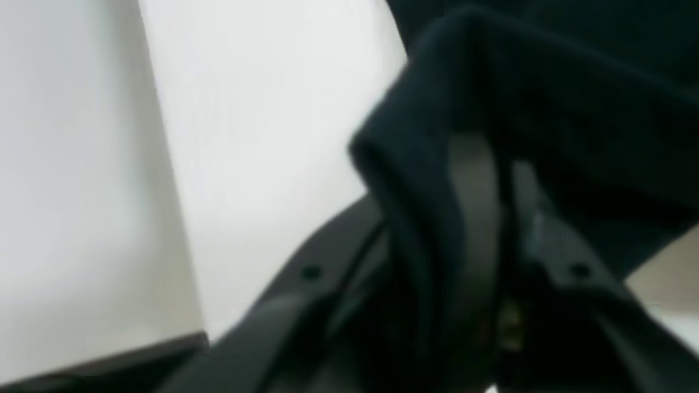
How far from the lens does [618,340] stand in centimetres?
6.9

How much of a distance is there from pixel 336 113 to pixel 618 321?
0.279 m

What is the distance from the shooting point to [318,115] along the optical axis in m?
0.350

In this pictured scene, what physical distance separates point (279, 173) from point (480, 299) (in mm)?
283

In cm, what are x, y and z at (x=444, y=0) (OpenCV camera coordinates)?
(4.2, -8.5, 26.3)

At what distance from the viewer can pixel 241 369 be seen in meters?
0.072

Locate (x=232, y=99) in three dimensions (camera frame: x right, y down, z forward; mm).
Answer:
(-69, -59, 392)

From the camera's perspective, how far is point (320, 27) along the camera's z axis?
0.346 meters

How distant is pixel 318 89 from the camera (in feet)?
1.144

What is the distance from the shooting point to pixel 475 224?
95 millimetres

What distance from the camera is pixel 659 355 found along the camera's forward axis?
0.217 ft

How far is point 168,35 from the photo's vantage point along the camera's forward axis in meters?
0.429

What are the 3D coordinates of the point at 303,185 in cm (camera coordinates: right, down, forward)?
(-2.4, -0.6, 35.9)

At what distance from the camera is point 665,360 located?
6.5 centimetres
